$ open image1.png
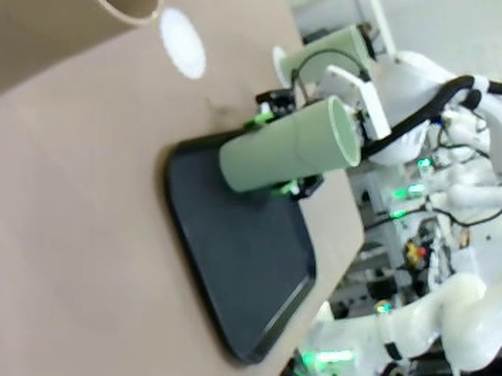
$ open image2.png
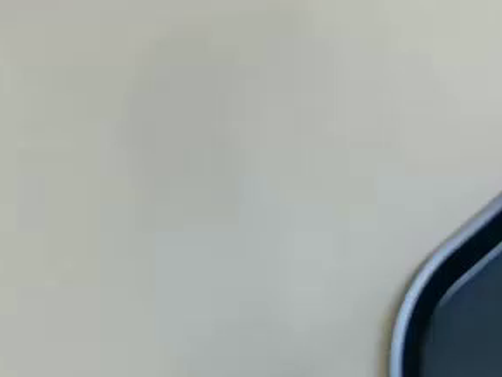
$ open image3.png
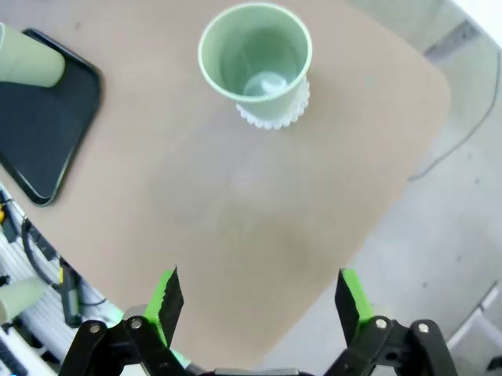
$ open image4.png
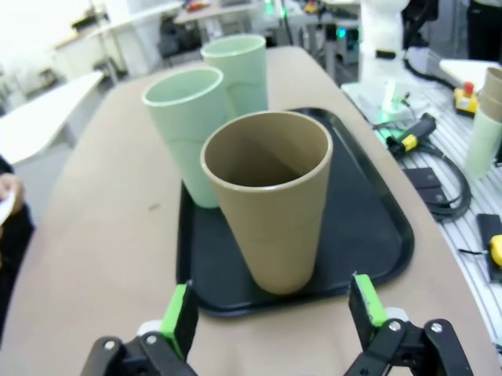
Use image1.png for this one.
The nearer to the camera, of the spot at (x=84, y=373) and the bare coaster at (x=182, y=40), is the spot at (x=84, y=373).
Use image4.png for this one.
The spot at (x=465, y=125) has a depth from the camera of 25.3 inches.
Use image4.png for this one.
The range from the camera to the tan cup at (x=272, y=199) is 6.1 inches.
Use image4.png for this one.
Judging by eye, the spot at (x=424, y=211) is 12.3 inches from the camera.
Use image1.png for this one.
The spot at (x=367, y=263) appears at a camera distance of 105.3 inches.
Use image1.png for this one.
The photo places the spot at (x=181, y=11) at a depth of 26.3 inches.
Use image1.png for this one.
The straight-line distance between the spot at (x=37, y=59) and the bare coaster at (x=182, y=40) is 15.4 inches.
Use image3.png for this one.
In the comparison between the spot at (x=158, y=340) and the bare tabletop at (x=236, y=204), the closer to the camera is the spot at (x=158, y=340).
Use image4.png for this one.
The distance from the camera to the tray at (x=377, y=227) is 12.1 inches.
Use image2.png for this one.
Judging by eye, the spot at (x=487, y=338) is 8.9 inches from the camera.
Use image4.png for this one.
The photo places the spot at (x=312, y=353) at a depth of 8.9 inches.
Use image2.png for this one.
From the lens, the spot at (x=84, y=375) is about 9.3 inches away.
